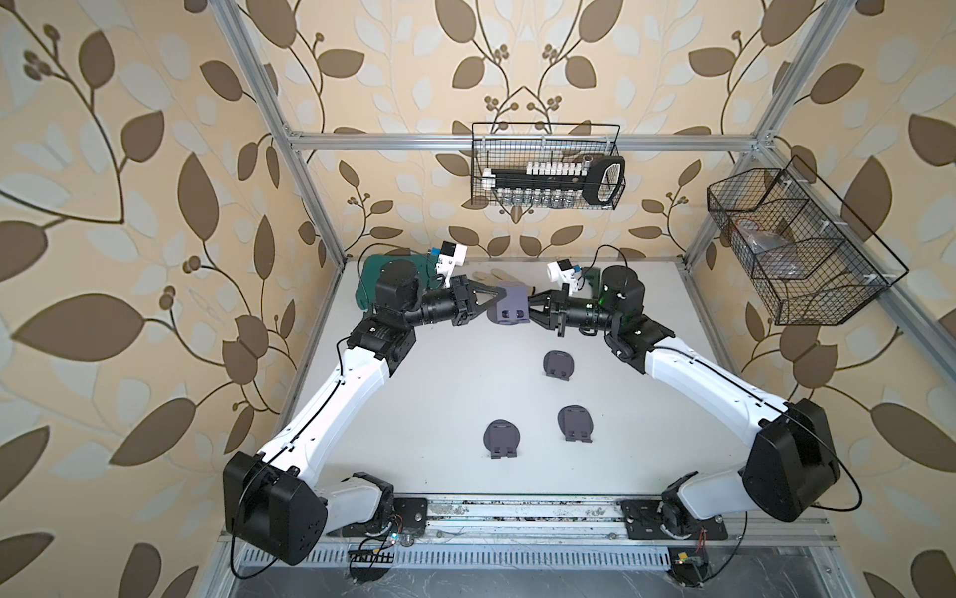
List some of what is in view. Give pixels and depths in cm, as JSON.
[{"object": "grey phone stand", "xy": [574, 421], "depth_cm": 88.0}, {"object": "socket set in basket", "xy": [598, 180], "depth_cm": 85.1}, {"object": "grey phone stand", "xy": [501, 438], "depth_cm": 85.5}, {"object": "plastic bag in basket", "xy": [776, 256], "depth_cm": 71.3}]
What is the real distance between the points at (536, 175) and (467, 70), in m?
0.28
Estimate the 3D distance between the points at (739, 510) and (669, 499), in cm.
16.0
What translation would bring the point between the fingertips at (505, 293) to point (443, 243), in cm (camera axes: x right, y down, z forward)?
-11.1, -8.9, -0.8
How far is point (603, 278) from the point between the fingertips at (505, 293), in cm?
17.3
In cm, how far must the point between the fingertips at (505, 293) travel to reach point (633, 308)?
22.1
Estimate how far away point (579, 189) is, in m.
0.87
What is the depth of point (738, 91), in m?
0.85
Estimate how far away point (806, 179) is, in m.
0.80
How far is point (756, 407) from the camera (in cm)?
45.8
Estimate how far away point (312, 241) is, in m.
1.11
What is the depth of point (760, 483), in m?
0.45
